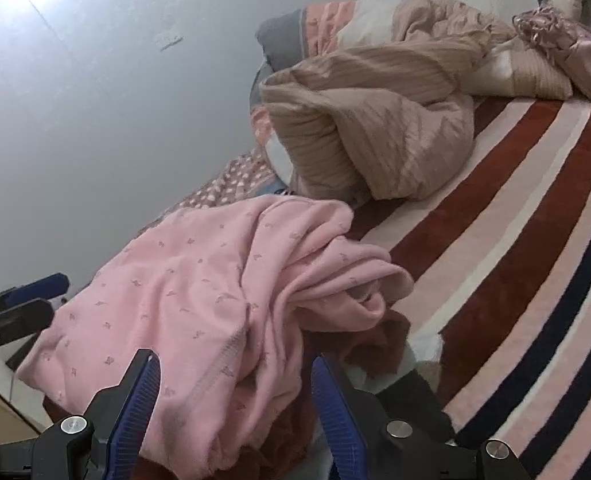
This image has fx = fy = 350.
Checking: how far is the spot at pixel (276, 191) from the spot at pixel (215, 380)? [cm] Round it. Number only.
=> 72
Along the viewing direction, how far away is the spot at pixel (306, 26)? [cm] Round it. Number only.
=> 91
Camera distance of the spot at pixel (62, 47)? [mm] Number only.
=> 1466
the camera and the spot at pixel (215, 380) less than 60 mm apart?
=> No
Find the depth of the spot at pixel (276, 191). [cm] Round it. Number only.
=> 83
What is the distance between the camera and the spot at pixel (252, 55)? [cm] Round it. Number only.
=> 216
